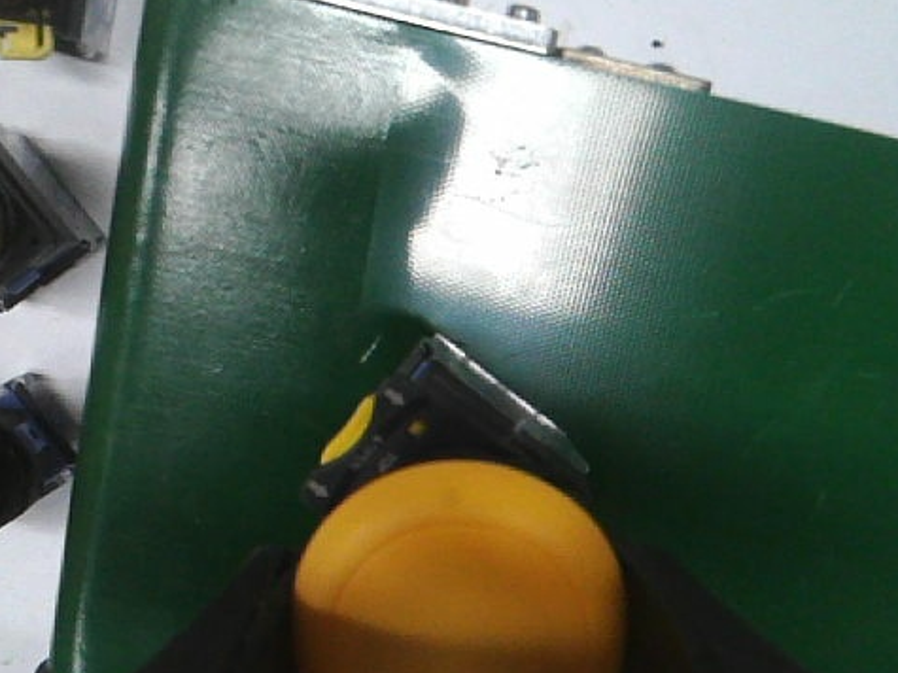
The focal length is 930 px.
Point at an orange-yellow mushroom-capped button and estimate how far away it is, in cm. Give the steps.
Location: (460, 607)
Edges: (295, 622), (622, 622)
Span in pixels = 622 − 295 = 327 px
Real span ≈ 3.6 cm
Depth = focal length × real span ÷ span in pixels = 930 × 3.6 ÷ 327 = 10.2 cm
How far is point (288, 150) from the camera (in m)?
0.179
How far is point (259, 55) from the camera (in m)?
0.175
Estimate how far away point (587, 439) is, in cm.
19.6
